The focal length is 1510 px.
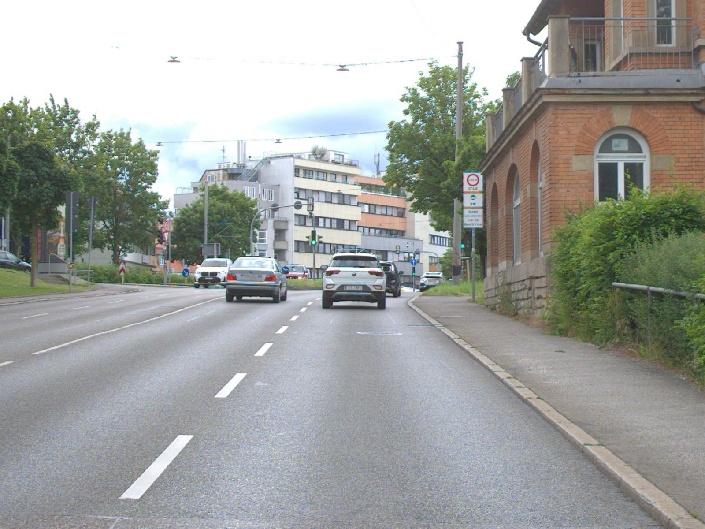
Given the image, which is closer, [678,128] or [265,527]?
[265,527]

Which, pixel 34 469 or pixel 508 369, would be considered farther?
pixel 508 369

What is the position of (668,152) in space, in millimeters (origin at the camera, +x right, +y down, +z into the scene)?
(5985, -2098, 28481)

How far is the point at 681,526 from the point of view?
8.19 metres

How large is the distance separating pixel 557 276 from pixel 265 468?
61.4 ft

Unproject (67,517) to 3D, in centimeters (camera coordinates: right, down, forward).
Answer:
(-157, 138, 835)

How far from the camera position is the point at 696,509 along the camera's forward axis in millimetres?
8682

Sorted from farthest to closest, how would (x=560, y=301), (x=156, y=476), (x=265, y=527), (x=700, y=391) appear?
(x=560, y=301) > (x=700, y=391) > (x=156, y=476) > (x=265, y=527)

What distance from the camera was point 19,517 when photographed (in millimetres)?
8472

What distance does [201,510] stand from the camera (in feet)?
28.8

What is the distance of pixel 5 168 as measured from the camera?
177ft

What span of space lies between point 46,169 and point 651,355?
158ft

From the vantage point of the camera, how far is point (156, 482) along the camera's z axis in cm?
979

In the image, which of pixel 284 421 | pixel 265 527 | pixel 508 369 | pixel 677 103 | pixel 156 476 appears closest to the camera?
pixel 265 527

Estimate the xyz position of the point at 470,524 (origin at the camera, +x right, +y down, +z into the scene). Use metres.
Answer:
(0.66, 1.46, 8.53)

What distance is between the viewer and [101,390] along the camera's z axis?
15857mm

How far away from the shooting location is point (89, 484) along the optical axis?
9.59 metres

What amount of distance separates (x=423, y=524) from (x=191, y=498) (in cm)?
159

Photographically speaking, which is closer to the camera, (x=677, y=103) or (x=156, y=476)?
(x=156, y=476)

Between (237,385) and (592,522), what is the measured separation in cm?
847

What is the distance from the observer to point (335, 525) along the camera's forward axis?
8.40m

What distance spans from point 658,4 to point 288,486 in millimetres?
21666

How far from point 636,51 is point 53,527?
82.5 ft
